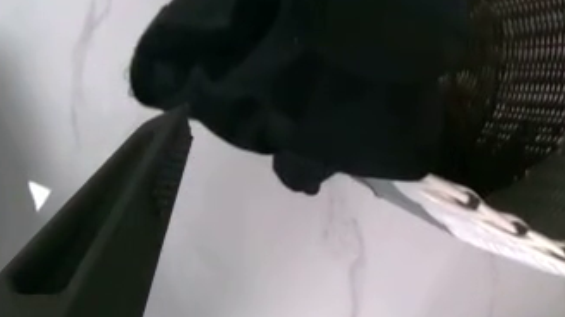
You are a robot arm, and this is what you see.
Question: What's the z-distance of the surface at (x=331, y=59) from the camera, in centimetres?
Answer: Maybe 22 centimetres.

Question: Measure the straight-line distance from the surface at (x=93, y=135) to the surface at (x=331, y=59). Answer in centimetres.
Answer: Approximately 46 centimetres.

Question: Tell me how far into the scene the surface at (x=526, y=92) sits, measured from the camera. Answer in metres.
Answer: Close to 0.70 metres.

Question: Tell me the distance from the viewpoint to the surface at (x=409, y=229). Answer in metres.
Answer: Depth: 0.76 metres.

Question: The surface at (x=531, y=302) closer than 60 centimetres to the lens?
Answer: No.

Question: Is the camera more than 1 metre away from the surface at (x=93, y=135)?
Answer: No.

